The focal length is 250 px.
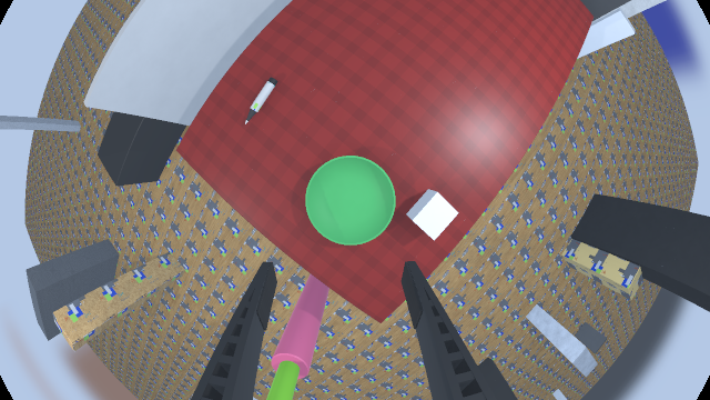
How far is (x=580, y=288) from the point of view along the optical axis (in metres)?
1.354

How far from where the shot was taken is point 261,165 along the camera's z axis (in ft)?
1.365

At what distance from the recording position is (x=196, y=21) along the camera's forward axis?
358mm

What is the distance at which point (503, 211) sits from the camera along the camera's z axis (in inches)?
50.58

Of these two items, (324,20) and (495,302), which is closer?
(324,20)

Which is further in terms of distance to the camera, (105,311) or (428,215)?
(105,311)

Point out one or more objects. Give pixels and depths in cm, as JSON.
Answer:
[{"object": "marker", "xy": [261, 98], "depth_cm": 38.5}, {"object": "block", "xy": [432, 213], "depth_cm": 36.9}, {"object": "bowl", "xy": [350, 200], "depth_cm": 41.7}]

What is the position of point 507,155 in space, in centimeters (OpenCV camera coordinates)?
(29.2, -8.6, 40.4)

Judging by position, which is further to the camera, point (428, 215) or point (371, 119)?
point (371, 119)

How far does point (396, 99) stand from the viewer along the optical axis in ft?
1.303

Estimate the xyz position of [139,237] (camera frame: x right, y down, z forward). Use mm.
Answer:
(-1651, 284, 1360)

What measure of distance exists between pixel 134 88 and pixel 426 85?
598mm

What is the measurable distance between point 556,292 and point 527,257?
535 mm

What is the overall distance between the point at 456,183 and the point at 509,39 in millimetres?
346

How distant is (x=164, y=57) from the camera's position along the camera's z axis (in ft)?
1.167

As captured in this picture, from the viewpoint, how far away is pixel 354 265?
0.437 meters

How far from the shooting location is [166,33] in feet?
1.033

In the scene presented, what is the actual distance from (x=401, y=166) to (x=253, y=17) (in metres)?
0.564
